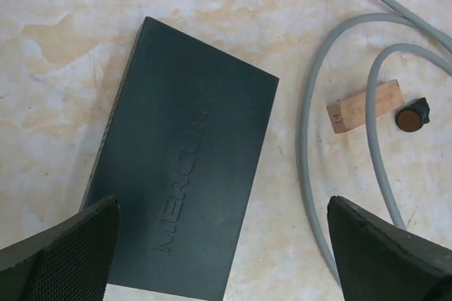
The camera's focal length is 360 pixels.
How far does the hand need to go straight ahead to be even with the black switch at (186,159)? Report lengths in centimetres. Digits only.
6.3
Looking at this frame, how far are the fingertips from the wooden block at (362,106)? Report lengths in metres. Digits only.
0.204
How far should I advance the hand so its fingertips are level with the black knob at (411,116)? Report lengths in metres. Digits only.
0.158
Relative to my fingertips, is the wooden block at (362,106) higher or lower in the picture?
higher
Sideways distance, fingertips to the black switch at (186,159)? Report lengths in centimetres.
2.4 to the left
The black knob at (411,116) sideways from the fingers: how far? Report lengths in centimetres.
17.1 to the right
